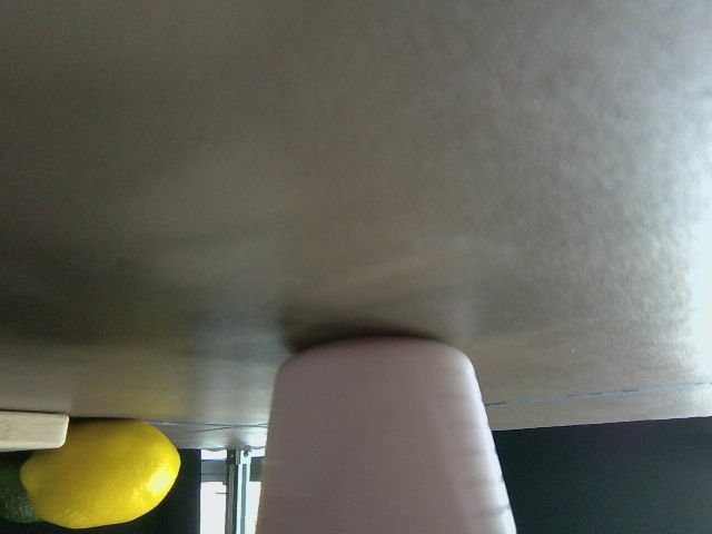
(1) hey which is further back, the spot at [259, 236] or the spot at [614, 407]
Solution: I think the spot at [614, 407].
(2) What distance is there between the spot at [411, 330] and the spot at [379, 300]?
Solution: About 2.9 cm, straight-line.
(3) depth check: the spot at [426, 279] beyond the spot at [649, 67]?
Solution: yep
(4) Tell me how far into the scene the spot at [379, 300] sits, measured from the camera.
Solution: 10.4 cm, roughly.
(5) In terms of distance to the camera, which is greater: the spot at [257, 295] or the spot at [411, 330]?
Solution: The spot at [411, 330] is deeper.
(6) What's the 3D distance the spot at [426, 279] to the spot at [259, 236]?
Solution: Roughly 3.4 cm in a straight line.
